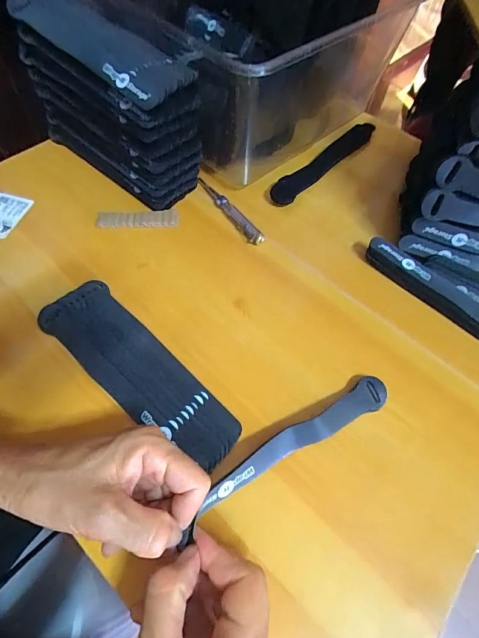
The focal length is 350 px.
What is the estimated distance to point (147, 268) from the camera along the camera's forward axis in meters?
0.348

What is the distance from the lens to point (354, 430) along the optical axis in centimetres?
27.8

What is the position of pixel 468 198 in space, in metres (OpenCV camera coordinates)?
(0.207, -0.109, 0.313)

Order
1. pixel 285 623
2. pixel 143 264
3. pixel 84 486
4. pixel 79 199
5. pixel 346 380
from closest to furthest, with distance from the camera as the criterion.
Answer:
pixel 84 486 → pixel 285 623 → pixel 346 380 → pixel 143 264 → pixel 79 199

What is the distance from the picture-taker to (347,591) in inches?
9.02

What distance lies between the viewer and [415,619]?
8.83 inches

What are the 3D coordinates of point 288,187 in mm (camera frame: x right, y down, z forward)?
(58, -156, 411)

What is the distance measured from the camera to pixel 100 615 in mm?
394

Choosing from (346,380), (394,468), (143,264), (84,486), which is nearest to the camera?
(84,486)

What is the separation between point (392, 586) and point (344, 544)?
1.48 inches

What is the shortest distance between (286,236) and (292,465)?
0.239 meters

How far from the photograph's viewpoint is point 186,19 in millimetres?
492

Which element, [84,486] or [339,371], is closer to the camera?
[84,486]

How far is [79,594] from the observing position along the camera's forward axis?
388mm

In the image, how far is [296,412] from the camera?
0.945 feet

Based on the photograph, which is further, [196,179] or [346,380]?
[196,179]

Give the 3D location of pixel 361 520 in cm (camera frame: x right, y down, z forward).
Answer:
(8.8, 14.6, 25.1)

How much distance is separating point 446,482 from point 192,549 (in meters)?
0.197

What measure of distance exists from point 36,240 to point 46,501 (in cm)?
27.9

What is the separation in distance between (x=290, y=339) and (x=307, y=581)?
17.9cm

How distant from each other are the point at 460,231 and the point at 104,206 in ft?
1.229

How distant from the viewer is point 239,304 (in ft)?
1.095

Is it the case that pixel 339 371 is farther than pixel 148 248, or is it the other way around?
pixel 148 248
